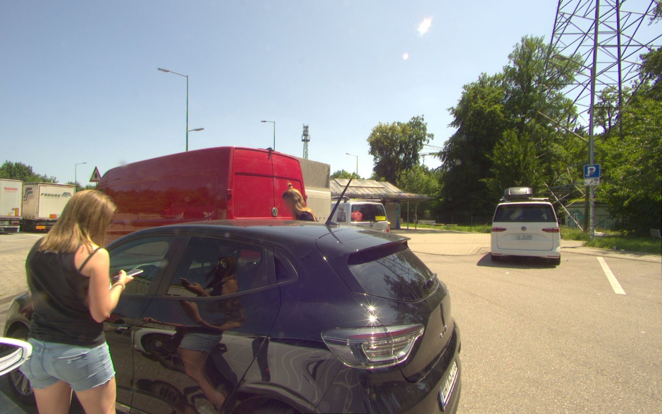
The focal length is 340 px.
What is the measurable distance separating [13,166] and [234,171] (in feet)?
285

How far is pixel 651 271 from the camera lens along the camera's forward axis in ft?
29.5

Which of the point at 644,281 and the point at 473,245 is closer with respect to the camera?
the point at 644,281

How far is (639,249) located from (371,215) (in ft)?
35.8

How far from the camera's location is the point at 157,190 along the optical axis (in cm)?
600

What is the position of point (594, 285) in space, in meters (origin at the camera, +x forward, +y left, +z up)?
(7.23, -5.63, -1.48)

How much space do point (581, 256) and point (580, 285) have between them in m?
6.47

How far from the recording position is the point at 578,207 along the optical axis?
37.0 m

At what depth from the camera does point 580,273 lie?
8822 millimetres

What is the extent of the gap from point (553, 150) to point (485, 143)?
9031 mm

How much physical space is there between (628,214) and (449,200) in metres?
31.3

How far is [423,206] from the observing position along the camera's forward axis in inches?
1898

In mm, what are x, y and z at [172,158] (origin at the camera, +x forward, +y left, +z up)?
(5879, 2766, 920)

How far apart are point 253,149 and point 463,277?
5854mm

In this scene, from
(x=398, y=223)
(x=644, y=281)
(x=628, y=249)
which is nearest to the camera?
(x=644, y=281)

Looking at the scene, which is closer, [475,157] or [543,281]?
[543,281]

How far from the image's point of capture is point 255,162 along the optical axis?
17.4ft

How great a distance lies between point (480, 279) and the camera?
25.9ft

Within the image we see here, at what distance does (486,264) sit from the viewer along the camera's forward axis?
10.3 m

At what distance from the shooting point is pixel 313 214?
362cm

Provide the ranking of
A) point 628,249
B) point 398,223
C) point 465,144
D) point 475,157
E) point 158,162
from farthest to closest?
point 475,157 → point 465,144 → point 398,223 → point 628,249 → point 158,162

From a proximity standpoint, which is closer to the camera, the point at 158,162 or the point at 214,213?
the point at 214,213

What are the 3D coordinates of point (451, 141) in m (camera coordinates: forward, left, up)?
(52.40, -18.60, 10.59)
